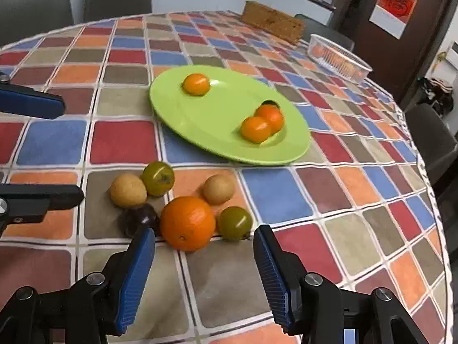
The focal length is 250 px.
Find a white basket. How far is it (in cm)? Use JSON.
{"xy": [326, 53], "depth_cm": 74.6}
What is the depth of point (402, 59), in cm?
163.8
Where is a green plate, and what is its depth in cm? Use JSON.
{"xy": [208, 121], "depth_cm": 30.5}
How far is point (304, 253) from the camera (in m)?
0.207
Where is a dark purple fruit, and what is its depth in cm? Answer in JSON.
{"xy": [135, 217], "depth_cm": 17.1}
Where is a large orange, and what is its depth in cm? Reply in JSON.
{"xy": [187, 223], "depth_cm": 16.4}
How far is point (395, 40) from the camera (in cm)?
158.8
